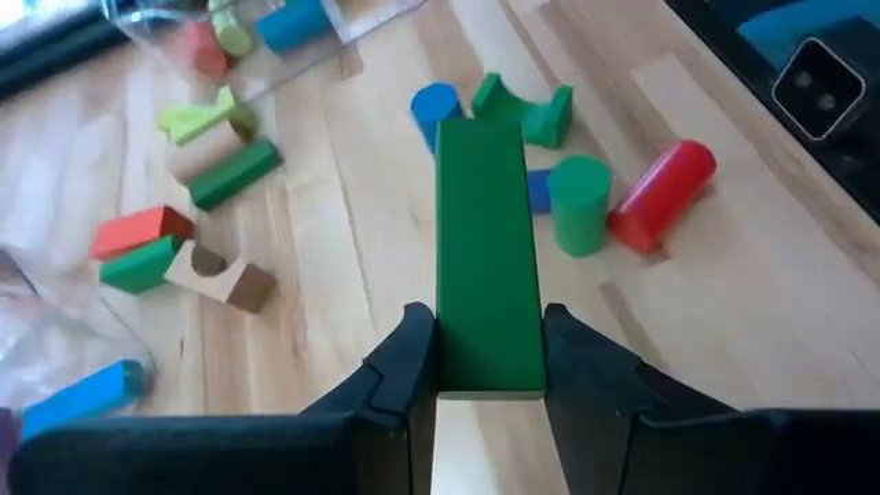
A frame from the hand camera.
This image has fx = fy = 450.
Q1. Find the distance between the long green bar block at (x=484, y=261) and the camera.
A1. About 0.105 m

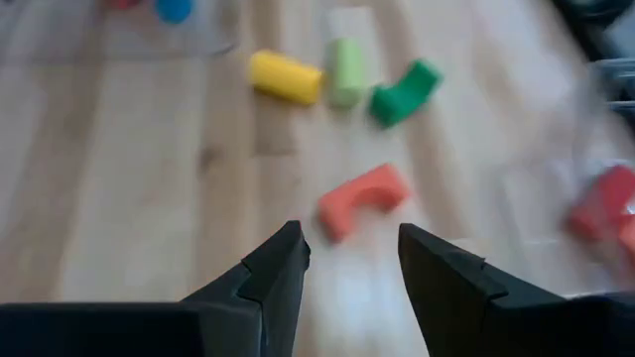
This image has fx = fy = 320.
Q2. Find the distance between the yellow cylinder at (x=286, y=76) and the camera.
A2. About 0.277 m

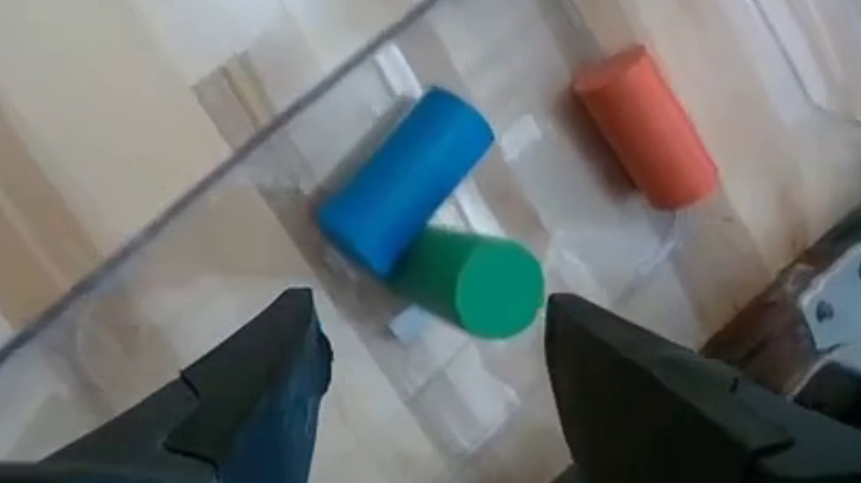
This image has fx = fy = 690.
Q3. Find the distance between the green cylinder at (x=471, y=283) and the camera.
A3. About 0.196 m

